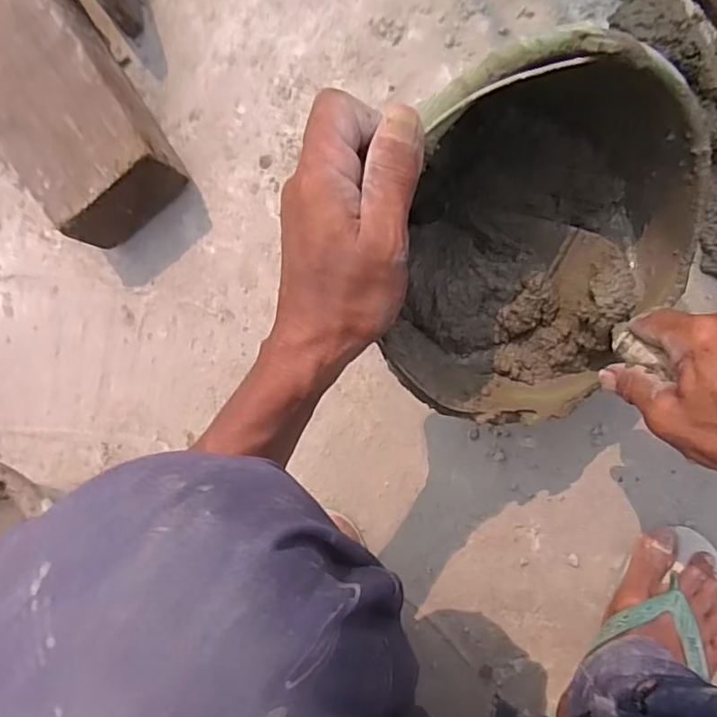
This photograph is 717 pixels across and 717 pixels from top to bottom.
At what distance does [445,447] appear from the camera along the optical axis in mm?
551

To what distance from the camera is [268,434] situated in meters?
0.306

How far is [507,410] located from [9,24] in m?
0.550

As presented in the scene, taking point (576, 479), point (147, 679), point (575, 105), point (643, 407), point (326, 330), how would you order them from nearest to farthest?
point (147, 679) < point (326, 330) < point (643, 407) < point (575, 105) < point (576, 479)

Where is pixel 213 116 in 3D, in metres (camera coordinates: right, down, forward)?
(-0.141, -0.240, 0.622)

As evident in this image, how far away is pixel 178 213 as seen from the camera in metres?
0.624

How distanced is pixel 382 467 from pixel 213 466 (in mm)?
377

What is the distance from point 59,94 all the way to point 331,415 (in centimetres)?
36.8

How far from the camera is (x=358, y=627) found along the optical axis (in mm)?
180

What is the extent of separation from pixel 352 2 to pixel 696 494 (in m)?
0.573

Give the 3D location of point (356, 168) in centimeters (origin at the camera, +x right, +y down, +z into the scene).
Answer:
(0.1, -9.3, 29.8)

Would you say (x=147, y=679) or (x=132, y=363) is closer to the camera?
(x=147, y=679)

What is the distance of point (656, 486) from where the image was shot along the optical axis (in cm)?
50.6

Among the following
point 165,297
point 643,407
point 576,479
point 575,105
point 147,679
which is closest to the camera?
point 147,679

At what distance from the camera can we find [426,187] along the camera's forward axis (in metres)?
0.466

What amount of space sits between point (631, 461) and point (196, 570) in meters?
0.467

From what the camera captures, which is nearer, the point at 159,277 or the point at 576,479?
the point at 576,479

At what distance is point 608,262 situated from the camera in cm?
39.2

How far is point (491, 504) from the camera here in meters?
0.537

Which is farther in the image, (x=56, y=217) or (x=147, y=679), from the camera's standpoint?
(x=56, y=217)

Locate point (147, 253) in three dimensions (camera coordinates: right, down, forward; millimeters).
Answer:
(-210, -104, 629)

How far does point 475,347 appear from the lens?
1.432 ft

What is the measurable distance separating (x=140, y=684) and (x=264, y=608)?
0.109 feet
